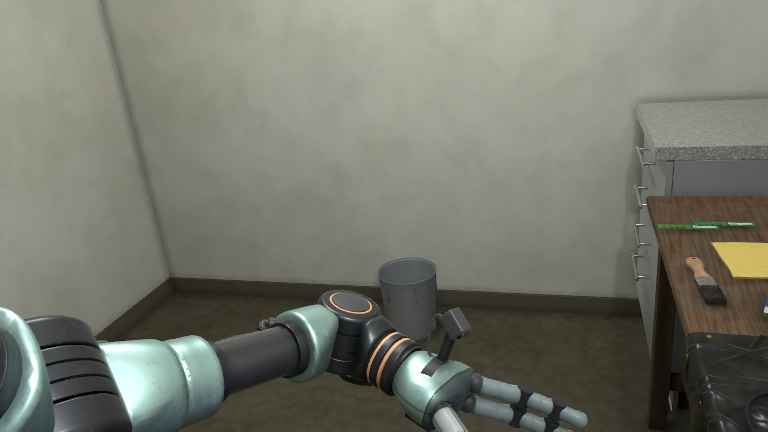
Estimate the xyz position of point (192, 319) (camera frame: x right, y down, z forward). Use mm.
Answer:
(-881, 476, 2828)

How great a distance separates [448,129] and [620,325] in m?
1.032

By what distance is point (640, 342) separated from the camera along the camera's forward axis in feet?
7.602

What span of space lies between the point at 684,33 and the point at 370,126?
3.859 feet

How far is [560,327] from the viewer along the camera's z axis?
2.465m

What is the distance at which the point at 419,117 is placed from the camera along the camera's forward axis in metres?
2.429

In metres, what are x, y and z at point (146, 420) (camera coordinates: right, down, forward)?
(-0.170, 0.146, 0.440)

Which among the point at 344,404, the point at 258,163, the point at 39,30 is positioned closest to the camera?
the point at 344,404

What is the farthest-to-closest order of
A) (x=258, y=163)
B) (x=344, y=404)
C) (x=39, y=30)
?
1. (x=258, y=163)
2. (x=39, y=30)
3. (x=344, y=404)

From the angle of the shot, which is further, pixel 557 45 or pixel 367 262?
pixel 367 262

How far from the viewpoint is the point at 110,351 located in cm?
45.4

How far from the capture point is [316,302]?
2862 millimetres

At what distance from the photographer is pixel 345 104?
2494mm

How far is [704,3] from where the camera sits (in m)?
2.019

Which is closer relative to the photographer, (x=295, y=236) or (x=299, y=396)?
(x=299, y=396)

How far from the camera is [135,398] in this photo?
1.441 ft

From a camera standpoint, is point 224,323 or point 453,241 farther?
point 224,323

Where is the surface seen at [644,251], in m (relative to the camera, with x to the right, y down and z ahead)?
(0.915, 0.125, 2.159)

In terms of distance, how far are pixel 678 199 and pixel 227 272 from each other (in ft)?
6.789

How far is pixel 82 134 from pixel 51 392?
2463 mm

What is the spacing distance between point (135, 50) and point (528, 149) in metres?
1.724

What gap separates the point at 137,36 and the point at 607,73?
75.75 inches

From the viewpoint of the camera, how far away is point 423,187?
2.536m
